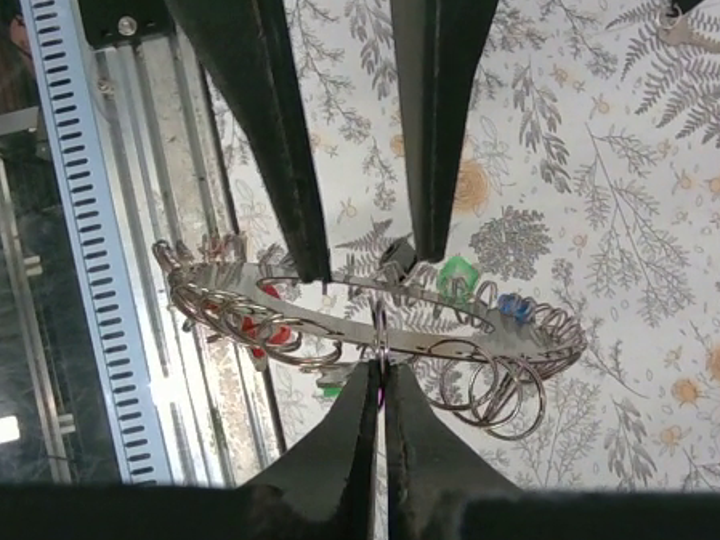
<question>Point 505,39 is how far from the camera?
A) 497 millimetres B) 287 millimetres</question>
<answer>A</answer>
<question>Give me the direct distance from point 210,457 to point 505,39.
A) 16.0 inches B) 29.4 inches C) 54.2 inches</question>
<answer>A</answer>
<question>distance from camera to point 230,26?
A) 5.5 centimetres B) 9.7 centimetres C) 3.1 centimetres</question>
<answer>B</answer>
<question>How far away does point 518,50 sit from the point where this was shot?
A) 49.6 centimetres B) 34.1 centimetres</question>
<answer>A</answer>
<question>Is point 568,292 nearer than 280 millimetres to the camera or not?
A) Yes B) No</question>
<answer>B</answer>
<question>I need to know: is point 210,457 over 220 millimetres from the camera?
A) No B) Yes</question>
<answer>B</answer>
